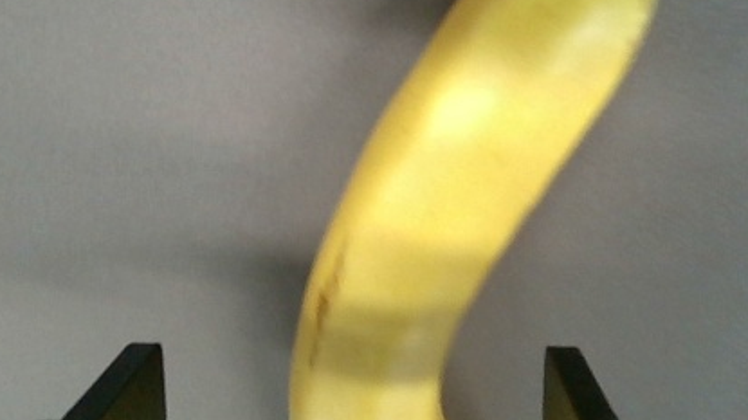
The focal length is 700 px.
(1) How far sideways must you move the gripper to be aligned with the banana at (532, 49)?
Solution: Right: 3.6 centimeters
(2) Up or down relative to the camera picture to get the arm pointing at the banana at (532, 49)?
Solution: Up
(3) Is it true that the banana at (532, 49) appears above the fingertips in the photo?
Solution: Yes
